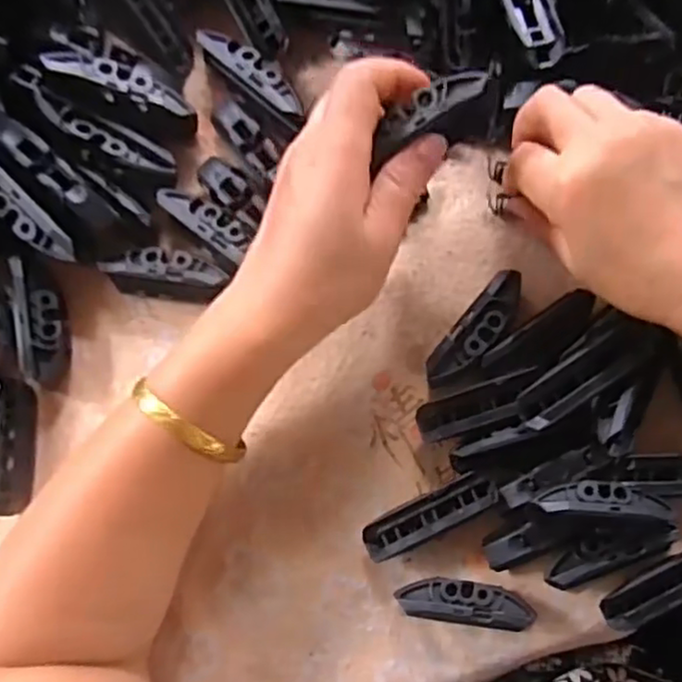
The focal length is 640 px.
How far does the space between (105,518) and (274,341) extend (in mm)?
106

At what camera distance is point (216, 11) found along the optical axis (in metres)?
0.41

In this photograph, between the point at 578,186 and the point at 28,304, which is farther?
the point at 28,304

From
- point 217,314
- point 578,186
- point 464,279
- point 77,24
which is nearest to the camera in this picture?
point 578,186

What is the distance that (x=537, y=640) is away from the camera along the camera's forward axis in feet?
0.98

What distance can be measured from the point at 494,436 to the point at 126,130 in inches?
9.74

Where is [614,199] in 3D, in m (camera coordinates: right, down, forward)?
(0.116, -0.058, 0.270)

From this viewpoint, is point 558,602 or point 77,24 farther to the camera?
point 77,24

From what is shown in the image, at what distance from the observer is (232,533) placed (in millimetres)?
349

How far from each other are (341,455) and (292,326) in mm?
86

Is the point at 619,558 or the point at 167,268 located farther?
the point at 167,268

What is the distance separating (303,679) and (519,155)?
28.2 centimetres

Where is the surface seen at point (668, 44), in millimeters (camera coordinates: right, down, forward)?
(166, -144, 332)

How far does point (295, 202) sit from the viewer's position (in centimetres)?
29.1

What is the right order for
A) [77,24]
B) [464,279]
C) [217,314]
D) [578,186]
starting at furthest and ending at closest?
[77,24]
[464,279]
[217,314]
[578,186]

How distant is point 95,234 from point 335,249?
0.16m

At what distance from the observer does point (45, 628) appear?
290 millimetres

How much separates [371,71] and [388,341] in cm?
12.3

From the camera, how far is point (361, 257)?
28.9 cm

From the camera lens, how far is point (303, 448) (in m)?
0.35

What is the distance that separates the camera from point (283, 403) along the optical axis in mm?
361

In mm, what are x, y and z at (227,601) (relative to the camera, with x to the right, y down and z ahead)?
(-60, 142, 340)

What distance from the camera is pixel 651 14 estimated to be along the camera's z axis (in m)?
0.33
